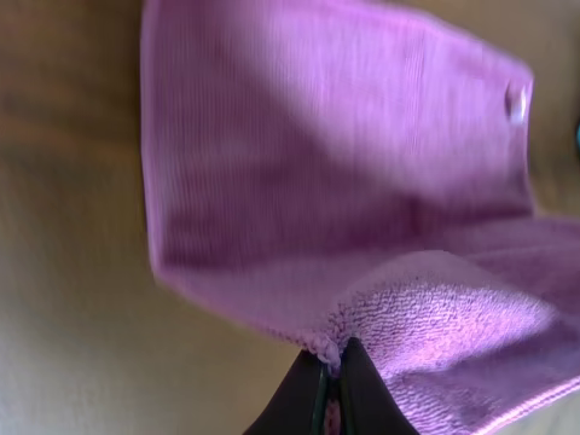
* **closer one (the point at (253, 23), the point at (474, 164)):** The point at (253, 23).
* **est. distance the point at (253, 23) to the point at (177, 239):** 109 mm.
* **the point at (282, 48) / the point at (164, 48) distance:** 57 mm.
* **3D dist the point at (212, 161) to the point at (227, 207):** 23 mm.
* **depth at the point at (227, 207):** 191 mm.
